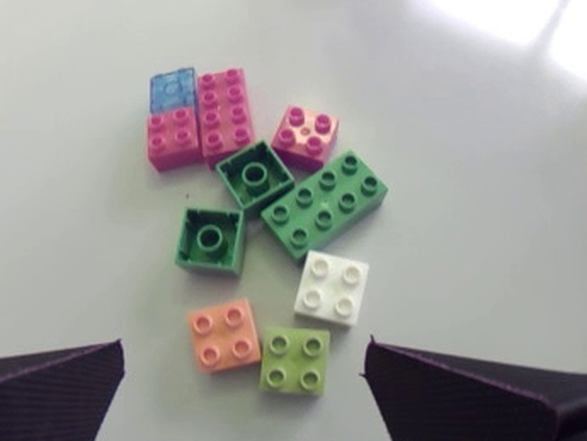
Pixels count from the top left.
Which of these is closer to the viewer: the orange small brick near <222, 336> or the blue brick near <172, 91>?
the orange small brick
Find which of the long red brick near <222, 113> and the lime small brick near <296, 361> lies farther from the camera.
the long red brick
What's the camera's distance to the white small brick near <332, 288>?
~18.2 cm
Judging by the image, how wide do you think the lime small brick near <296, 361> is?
~3.0 cm
